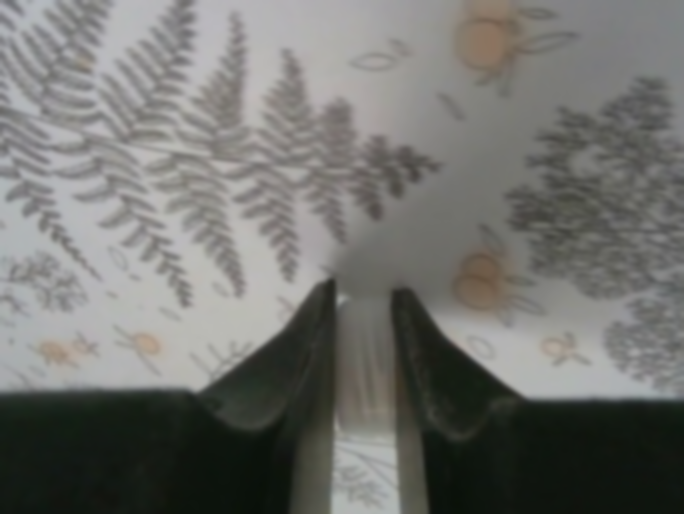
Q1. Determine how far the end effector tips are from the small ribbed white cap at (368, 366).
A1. 1.7 centimetres

